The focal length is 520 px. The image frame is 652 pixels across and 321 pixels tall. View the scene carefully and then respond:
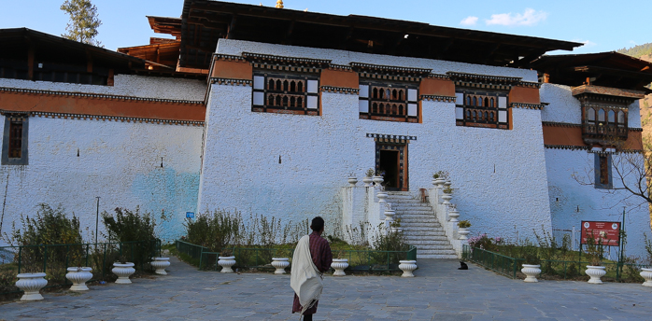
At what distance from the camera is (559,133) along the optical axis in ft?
77.8

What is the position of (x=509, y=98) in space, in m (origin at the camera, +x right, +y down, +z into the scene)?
(7.46, -2.53, 21.41)

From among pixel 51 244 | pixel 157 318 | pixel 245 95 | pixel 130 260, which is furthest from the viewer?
pixel 245 95

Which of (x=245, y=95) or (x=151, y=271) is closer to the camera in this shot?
(x=151, y=271)

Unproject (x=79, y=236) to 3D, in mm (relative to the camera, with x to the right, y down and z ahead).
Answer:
(-5270, 1628, 10891)

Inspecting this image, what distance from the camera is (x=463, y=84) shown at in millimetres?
20961

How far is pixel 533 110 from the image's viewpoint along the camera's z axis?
21.6 metres

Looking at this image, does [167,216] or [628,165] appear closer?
[167,216]

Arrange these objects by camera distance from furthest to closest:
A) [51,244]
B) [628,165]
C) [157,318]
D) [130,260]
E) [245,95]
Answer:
1. [628,165]
2. [245,95]
3. [130,260]
4. [51,244]
5. [157,318]

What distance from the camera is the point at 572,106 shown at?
951 inches

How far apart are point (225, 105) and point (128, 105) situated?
14.5 feet

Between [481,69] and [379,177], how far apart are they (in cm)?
740

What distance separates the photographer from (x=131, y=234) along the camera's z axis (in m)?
12.1

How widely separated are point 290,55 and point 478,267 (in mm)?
9885

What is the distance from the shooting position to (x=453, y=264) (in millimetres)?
14798

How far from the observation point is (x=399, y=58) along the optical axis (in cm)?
2033

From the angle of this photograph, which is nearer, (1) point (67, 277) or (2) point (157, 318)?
(2) point (157, 318)

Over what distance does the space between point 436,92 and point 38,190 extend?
15.3m

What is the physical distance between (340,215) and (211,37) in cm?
850

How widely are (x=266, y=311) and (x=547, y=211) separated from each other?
16546mm

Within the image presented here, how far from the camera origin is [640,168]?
2392 centimetres

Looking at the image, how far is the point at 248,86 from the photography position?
60.8ft

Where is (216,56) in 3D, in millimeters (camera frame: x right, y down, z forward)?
(-3896, -3689, 18207)
